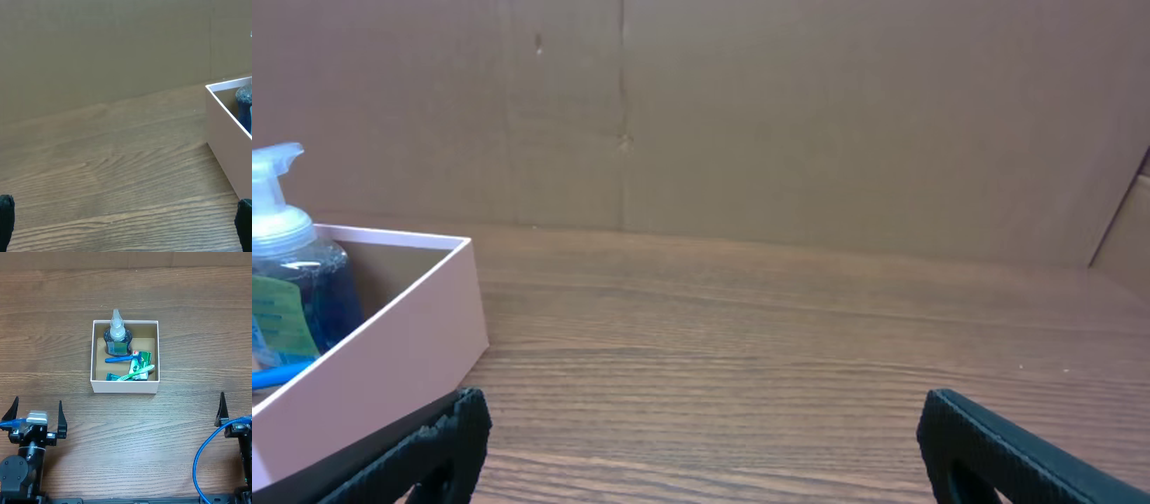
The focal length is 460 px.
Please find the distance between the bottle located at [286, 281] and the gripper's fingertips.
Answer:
I estimate 34.0 centimetres.
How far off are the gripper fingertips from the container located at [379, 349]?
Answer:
That's about 24.3 centimetres.
